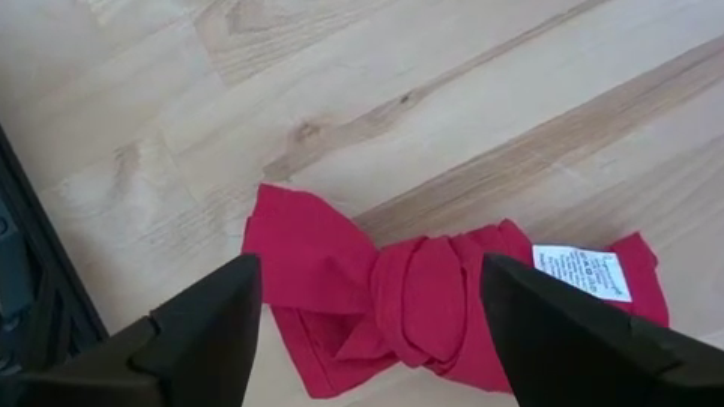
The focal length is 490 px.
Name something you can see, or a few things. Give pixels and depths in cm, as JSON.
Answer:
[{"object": "knotted red cloth", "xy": [425, 301], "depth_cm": 22.5}]

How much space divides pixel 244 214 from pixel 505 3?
180mm

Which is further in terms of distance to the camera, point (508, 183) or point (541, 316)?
point (508, 183)

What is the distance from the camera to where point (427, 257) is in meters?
0.23

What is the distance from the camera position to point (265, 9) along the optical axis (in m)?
0.26

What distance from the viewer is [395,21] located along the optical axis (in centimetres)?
25.9

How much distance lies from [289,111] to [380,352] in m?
0.14

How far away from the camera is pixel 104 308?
27.6 cm

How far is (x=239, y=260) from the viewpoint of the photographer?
0.327 ft

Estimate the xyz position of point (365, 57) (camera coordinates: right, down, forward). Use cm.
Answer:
(0.2, -7.9, 26.1)

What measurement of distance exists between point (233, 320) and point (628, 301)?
0.669ft

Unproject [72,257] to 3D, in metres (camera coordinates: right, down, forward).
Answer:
(-0.169, 0.032, 0.273)

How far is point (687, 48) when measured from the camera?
25.9 cm

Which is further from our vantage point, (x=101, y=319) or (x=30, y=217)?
(x=101, y=319)

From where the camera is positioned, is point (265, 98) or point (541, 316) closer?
point (541, 316)

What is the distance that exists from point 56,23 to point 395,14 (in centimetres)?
19.1

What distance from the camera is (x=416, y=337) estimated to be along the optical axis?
0.738 feet

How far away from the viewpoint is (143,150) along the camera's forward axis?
26.7cm
